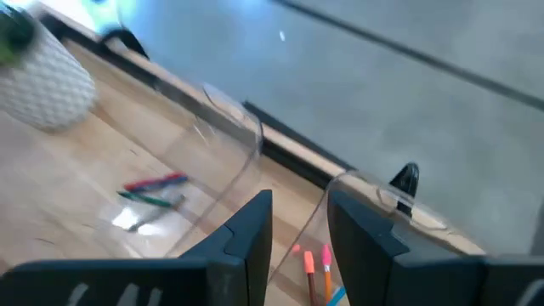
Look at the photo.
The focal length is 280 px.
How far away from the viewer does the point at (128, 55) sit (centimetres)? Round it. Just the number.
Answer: 51
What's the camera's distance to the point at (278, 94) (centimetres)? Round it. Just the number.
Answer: 152
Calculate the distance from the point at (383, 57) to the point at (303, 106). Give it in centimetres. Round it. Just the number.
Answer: 59
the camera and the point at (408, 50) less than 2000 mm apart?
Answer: yes
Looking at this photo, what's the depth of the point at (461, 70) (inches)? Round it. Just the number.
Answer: 61
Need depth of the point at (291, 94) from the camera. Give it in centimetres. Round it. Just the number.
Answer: 151
